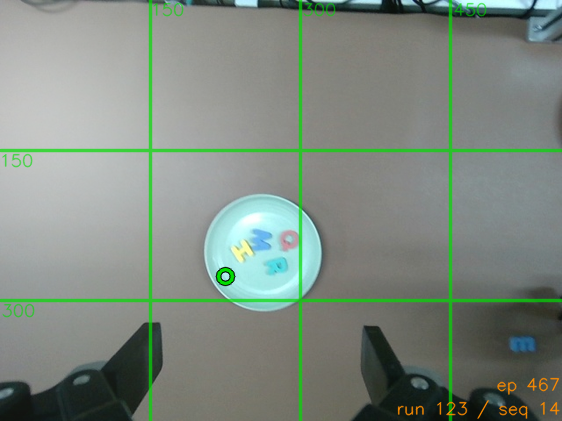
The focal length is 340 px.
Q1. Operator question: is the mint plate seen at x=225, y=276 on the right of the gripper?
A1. No.

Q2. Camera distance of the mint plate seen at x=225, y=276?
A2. Roughly 0.599 metres.

